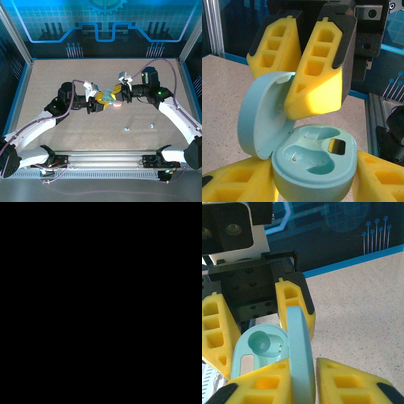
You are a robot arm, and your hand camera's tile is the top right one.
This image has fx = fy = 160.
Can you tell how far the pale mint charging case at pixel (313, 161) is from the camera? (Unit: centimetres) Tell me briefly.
The pale mint charging case at pixel (313, 161) sits 7.2 cm from the camera.
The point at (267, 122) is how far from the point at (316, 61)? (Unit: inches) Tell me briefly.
The estimated distance from the point at (267, 122) to the point at (316, 61) is 1.7 in.
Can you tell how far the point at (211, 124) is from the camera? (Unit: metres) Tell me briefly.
Relative to the camera, the point at (211, 124) sits at a depth of 0.446 m.
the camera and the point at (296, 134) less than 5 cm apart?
No.
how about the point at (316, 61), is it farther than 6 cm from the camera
Yes.
